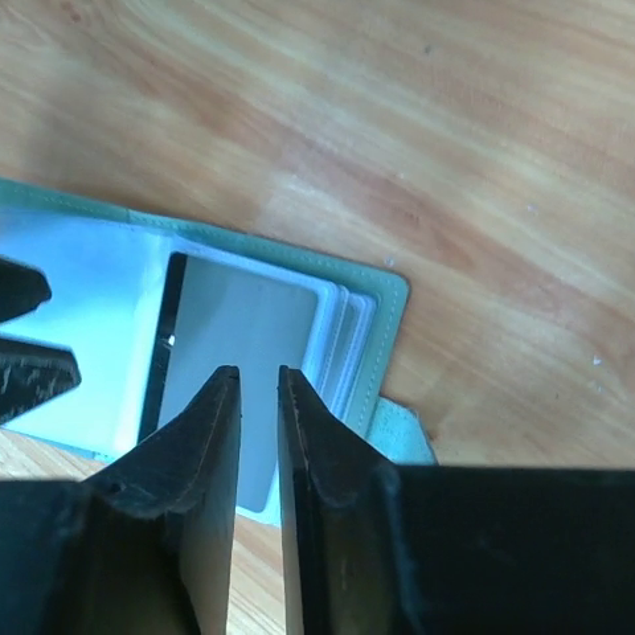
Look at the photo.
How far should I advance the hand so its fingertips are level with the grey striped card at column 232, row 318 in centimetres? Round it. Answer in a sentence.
Measured along the approach axis, the fingertips are short of the grey striped card at column 232, row 318 by 4 cm.
